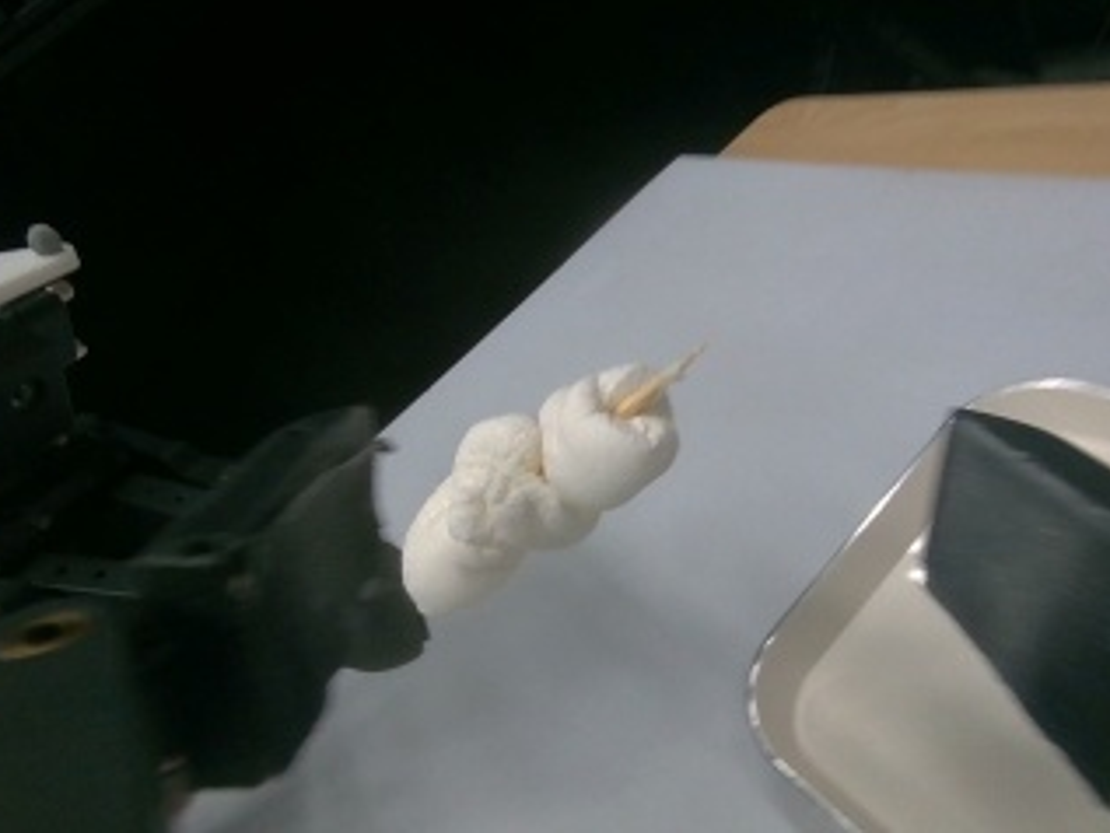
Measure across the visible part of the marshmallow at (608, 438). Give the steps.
Real span ≈ 2.1 cm
Edge pixels: (544, 465), (671, 414)
Span in the image = √((671 - 544)² + (465 - 414)²) = 137 px
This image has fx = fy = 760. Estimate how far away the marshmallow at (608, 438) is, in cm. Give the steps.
Depth = focal length × real span / span in the image = 760 × 2.1 / 137 = 11.6 cm
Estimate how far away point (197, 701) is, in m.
0.071
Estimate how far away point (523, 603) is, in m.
0.327
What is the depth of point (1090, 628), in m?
0.072
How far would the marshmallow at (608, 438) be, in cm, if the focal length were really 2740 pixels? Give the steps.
Depth = focal length × real span / span in the image = 2740 × 2.1 / 137 = 42.0 cm
